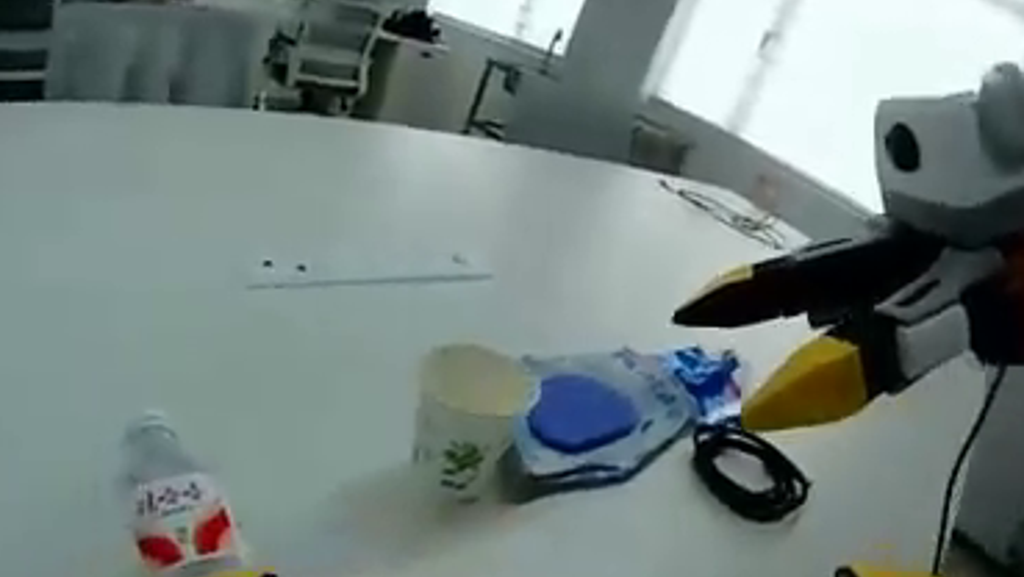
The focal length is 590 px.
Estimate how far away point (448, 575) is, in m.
0.30
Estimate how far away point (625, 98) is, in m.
3.01
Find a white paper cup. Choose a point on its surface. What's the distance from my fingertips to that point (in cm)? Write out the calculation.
Where the fingertips would meet: at (546, 547), depth ≈ 12.4 cm
White paper cup: at (475, 389), depth ≈ 36.4 cm
Forward = object depth − fingertip depth = 36.4 − 12.4 = 24.0 cm
Right of the fingertips ≈ -4.9 cm
Down from the fingertips ≈ -0.8 cm
Distance = √(forward² + right² + down²) = √(24.0² + (-4.9)² + (-0.8)²) = 24.5 cm
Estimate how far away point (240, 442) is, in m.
0.32
